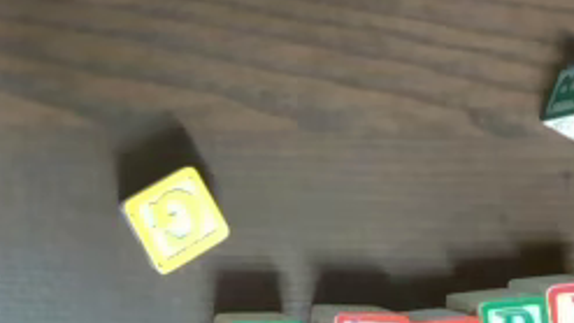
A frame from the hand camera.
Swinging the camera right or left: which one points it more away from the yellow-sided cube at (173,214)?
right
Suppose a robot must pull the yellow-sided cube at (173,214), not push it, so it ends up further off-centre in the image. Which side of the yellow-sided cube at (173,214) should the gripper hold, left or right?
left
